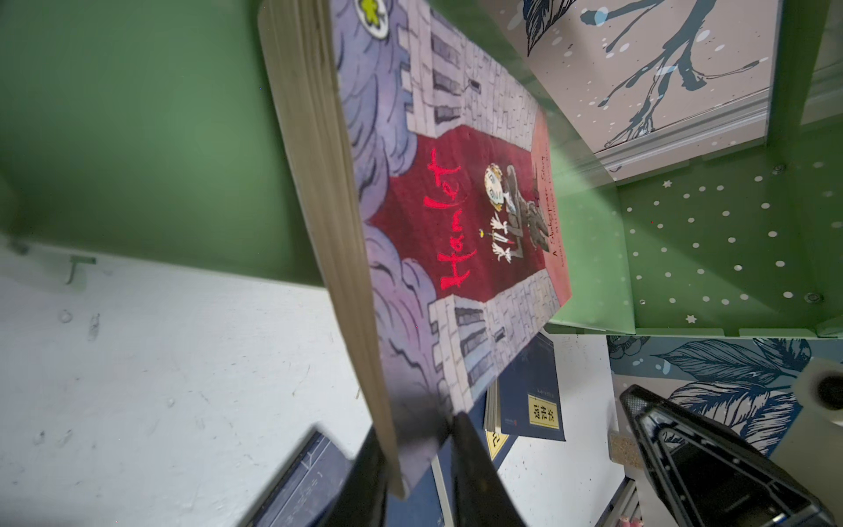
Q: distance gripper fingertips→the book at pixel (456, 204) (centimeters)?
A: 7.7 centimeters
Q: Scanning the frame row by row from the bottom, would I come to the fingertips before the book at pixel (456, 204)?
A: yes
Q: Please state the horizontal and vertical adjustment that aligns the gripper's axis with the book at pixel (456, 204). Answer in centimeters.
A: right by 1.5 centimeters, up by 5.1 centimeters
